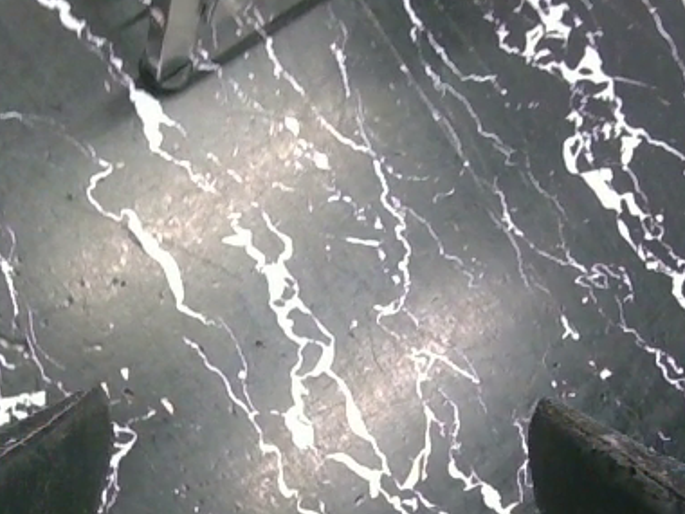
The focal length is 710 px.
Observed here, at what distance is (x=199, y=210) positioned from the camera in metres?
0.33

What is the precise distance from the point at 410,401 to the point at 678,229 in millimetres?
198

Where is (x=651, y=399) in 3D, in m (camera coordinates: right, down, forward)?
(0.177, 0.082, 0.402)

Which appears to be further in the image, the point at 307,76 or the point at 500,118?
the point at 500,118

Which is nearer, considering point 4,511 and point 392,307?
point 4,511

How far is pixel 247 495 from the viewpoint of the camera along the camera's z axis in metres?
0.32

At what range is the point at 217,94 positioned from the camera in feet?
1.13

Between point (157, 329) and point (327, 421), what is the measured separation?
0.302ft

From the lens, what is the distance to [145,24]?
337 millimetres

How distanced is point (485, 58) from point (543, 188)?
77mm

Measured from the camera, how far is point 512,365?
376 mm

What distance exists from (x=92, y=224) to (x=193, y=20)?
99 mm

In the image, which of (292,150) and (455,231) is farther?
(455,231)

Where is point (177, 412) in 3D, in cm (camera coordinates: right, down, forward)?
(-7.6, 7.1, 31.7)

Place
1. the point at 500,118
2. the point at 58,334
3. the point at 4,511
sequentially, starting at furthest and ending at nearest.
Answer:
the point at 500,118 → the point at 58,334 → the point at 4,511

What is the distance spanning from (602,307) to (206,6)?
0.860 feet

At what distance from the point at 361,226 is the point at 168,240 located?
0.313 ft

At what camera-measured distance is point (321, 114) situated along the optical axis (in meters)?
0.36

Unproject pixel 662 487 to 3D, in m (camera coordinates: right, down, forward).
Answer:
(0.042, 0.031, 0.092)

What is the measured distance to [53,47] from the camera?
1.057 feet

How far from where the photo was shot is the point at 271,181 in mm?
347

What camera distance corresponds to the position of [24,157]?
312 mm

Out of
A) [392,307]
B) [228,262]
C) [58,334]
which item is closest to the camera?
[58,334]
